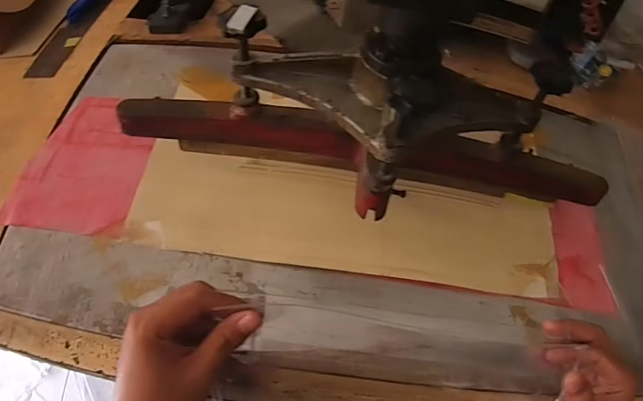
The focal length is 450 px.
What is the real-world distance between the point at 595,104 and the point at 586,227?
267 mm

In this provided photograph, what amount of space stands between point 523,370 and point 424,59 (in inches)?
11.31

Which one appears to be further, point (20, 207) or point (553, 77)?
point (20, 207)

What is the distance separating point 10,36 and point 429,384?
0.81m

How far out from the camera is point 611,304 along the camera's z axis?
0.41m

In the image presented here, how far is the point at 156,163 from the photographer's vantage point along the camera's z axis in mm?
464

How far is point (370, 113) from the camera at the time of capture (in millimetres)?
333

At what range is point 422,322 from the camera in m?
0.39

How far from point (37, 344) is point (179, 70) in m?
0.37

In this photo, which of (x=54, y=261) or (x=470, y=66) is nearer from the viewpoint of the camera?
(x=54, y=261)

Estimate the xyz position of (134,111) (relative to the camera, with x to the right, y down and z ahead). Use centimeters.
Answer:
(-17.4, -8.8, 39.2)

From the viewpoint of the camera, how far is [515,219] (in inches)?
18.14

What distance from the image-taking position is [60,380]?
3.565 feet

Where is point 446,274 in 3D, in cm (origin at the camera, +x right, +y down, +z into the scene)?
(12.0, 7.0, 41.8)

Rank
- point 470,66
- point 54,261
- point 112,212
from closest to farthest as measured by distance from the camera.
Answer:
point 54,261 → point 112,212 → point 470,66

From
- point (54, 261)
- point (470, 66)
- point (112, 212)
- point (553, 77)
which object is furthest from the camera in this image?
point (470, 66)

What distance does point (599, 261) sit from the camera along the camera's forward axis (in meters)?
0.44

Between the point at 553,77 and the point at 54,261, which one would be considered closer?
the point at 553,77

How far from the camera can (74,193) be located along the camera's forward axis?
43.6 centimetres

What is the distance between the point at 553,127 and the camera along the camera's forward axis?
1.861 ft

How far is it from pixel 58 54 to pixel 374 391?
0.62 meters

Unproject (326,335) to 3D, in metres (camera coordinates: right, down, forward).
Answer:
(0.004, 0.116, 0.375)

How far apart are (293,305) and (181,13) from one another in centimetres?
45.7
